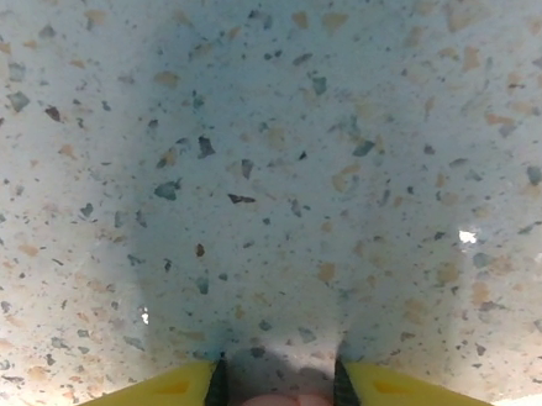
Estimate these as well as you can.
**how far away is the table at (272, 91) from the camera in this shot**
Its depth is about 7.1 cm.

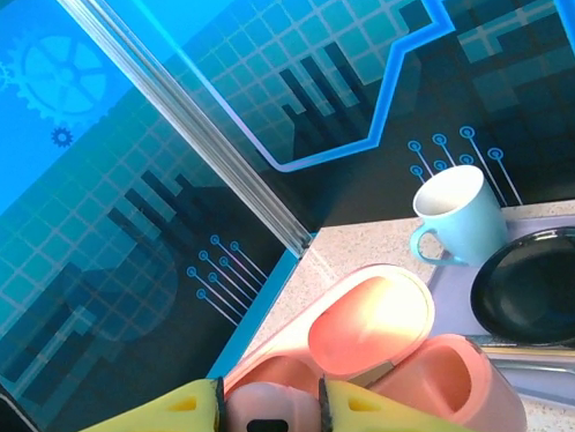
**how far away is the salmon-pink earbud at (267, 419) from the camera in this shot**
Its depth is about 7.6 cm.

